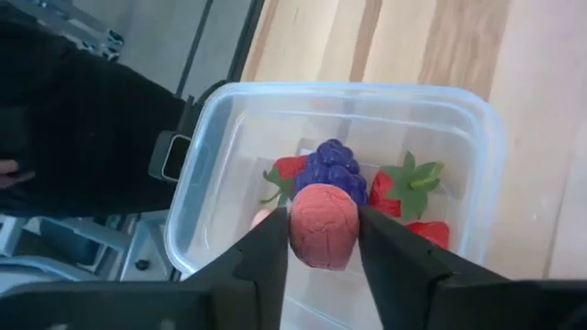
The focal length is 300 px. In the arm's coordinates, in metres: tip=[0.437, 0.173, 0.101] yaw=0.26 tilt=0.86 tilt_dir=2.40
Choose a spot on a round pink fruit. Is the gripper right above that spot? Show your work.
Round pink fruit: at (322, 225)
Where the gripper would land: (324, 217)
Error right in the picture ≈ 0.006 m
Error up in the picture ≈ -0.005 m
Picture right, in the arm's axes = (cos(yaw), sin(yaw)) = (cos(0.26), sin(0.26)) = (0.966, 0.257)
Picture up, in the arm's axes = (-sin(yaw), cos(yaw)) = (-0.257, 0.966)
Move = error right * picture right + error up * picture up = 0.006 * (0.966, 0.257) + (-0.005) * (-0.257, 0.966) = (0.007, -0.003) m
New position = tip + move = (0.437, 0.173) + (0.007, -0.003) = (0.444, 0.170) m
Length of the move = sqrt(0.007^2 + (-0.003)^2) = 0.008 m
Lined up (within 0.02 m)? 0.008 < 0.02, so yes
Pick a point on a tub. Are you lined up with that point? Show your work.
Tub: at (477, 174)
Where the gripper would land: (324, 217)
Error right in the picture ≈ 0.050 m
Error up in the picture ≈ 0.015 m
Picture right, in the arm's axes = (cos(yaw), sin(yaw)) = (cos(0.26), sin(0.26)) = (0.966, 0.257)
Picture up, in the arm's axes = (-sin(yaw), cos(yaw)) = (-0.257, 0.966)
Move = error right * picture right + error up * picture up = 0.050 * (0.966, 0.257) + 0.015 * (-0.257, 0.966) = (0.044, 0.027) m
New position = tip + move = (0.437, 0.173) + (0.044, 0.027) = (0.481, 0.200) m
Length of the move = sqrt(0.044^2 + 0.027^2) = 0.052 m
Lined up (within 0.02 m)? 0.052 >= 0.02, so no
